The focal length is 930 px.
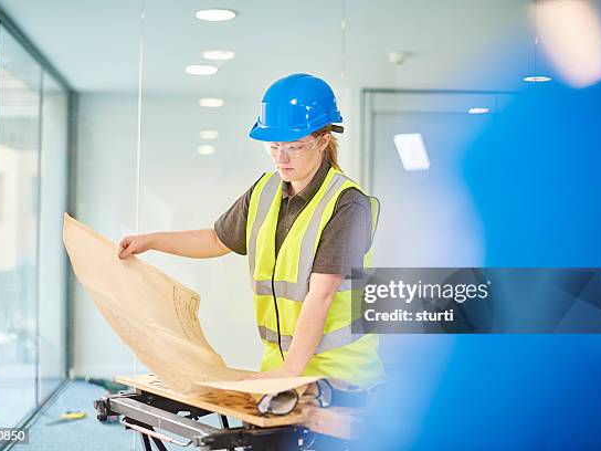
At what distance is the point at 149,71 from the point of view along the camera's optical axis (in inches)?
127

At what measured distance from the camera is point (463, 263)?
312cm

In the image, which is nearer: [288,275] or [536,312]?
[288,275]

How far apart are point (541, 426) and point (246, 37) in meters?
1.66

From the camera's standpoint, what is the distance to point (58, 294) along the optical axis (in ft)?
10.9

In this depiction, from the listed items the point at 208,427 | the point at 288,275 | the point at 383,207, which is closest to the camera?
the point at 208,427

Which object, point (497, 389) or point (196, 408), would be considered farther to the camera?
point (497, 389)

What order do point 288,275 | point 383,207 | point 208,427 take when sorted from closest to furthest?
point 208,427 < point 288,275 < point 383,207

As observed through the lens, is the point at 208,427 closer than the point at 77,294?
Yes

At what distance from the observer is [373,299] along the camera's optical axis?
3050mm

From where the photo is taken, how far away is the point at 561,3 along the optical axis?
3199 mm

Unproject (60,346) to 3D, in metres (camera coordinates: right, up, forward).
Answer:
(-0.86, -0.43, 3.30)

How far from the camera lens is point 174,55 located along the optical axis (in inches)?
126

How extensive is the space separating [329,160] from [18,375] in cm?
159

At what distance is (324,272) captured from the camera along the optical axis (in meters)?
2.19

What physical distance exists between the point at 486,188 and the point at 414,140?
291 millimetres

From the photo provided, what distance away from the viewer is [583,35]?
319cm

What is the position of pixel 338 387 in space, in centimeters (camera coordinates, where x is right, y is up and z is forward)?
(8, -35, 201)

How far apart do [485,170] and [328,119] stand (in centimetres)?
97

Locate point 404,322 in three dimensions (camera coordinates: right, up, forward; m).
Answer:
(0.35, -0.32, 3.10)

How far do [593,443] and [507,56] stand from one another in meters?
1.36

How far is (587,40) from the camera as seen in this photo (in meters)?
3.20

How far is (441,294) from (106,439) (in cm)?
129
